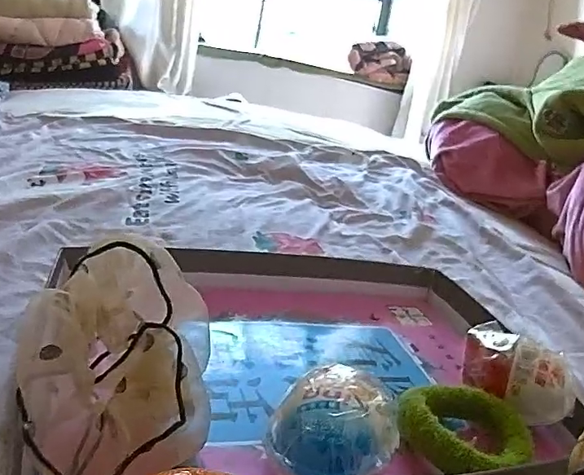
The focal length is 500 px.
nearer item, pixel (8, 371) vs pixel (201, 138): Pixel (8, 371).
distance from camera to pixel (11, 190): 18.7 inches.
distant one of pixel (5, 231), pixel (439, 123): Pixel (439, 123).
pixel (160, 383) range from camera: 7.6 inches.
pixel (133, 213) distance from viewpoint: 19.1 inches.
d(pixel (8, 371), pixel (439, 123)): 43.9 inches.
